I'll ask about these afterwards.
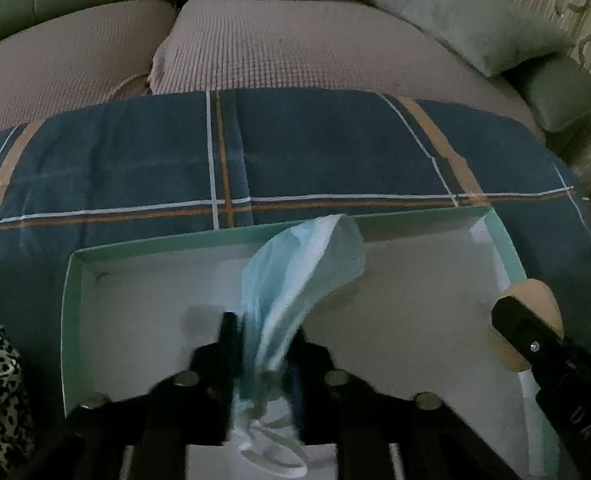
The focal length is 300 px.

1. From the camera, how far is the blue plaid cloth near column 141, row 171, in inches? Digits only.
7.9
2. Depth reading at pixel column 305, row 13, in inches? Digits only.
16.8
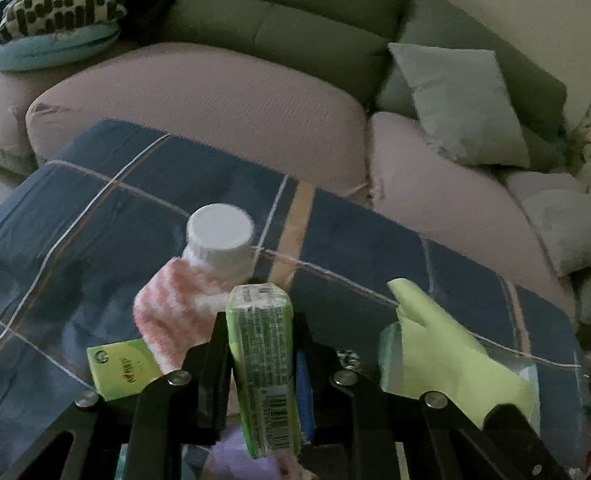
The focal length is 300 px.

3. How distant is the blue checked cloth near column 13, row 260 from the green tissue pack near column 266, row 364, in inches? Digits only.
11.7
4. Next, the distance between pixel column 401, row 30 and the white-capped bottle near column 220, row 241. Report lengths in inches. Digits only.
40.9
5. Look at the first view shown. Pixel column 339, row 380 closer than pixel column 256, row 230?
Yes.
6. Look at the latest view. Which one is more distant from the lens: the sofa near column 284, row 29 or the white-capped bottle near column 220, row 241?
sofa
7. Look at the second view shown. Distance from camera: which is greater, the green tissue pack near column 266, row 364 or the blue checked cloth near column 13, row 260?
blue checked cloth
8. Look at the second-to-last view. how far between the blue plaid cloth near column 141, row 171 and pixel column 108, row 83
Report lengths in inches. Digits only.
8.7
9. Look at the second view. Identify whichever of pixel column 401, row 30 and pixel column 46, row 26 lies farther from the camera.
pixel column 401, row 30
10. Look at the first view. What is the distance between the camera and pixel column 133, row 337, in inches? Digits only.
5.6
